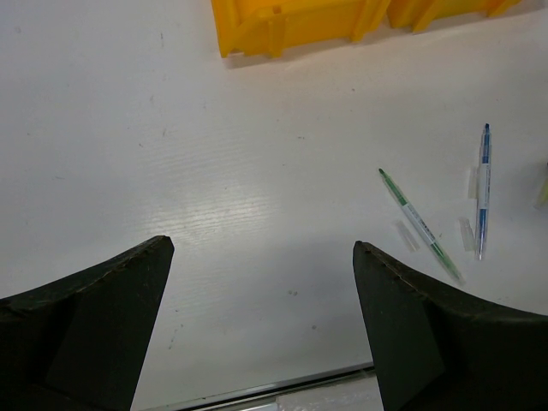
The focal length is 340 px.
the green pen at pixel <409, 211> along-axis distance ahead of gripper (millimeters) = 136
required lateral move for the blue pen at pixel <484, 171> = right
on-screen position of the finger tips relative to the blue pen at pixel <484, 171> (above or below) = below
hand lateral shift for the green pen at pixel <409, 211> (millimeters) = right: 145
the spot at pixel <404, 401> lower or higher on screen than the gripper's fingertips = lower
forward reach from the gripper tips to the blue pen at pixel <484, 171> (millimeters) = 175
